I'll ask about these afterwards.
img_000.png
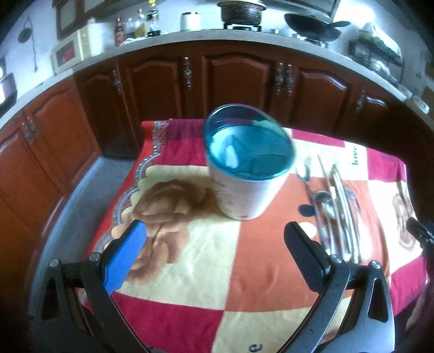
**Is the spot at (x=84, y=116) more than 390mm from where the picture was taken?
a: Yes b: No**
a

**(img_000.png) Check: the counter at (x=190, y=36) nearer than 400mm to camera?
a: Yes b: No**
b

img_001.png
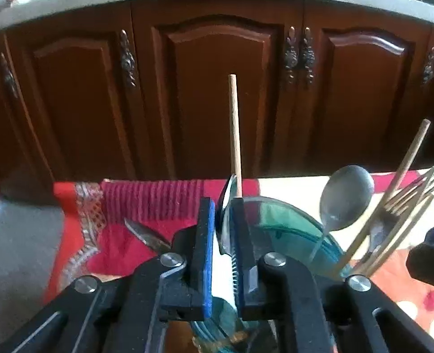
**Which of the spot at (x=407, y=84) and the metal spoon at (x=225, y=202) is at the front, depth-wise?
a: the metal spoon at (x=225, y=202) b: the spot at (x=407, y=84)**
a

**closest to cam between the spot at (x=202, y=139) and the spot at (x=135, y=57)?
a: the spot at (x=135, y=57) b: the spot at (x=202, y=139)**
a

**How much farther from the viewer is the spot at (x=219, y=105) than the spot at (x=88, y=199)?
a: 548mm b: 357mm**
b

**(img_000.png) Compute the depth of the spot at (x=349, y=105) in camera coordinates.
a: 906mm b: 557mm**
b

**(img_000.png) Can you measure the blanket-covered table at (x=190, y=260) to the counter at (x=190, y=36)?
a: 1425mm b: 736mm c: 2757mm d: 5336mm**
b

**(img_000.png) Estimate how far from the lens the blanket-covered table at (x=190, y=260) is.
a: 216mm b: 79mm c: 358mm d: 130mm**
a

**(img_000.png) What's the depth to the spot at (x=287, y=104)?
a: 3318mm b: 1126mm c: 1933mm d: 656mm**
d

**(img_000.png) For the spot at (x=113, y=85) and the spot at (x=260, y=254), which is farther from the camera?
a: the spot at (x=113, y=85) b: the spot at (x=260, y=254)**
a

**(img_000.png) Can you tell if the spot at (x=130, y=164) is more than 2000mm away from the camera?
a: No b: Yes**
a

